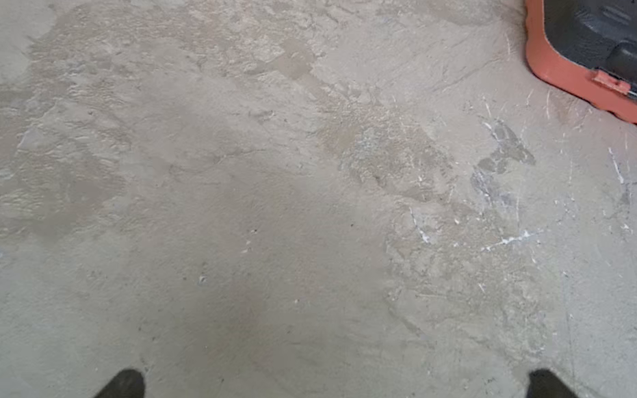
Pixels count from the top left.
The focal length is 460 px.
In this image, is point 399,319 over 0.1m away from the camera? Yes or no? Yes.
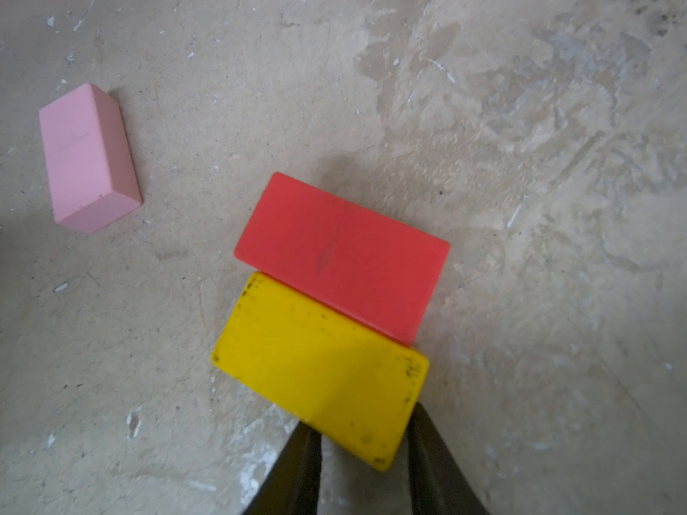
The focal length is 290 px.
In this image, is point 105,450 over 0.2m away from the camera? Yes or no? No.
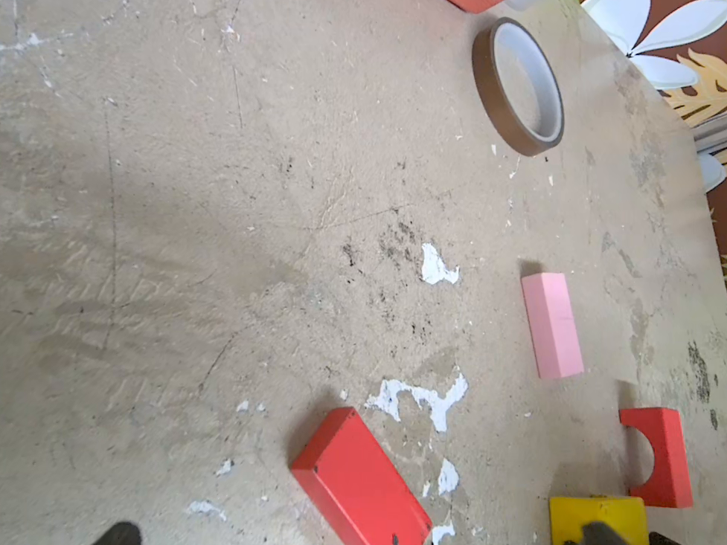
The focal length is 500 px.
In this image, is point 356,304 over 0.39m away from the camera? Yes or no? No.
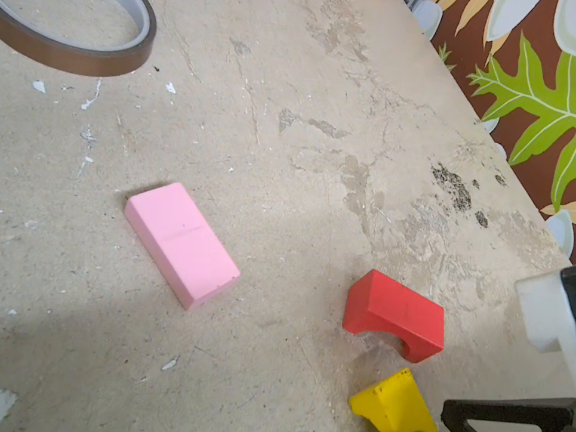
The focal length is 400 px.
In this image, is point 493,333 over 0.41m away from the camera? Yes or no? No.
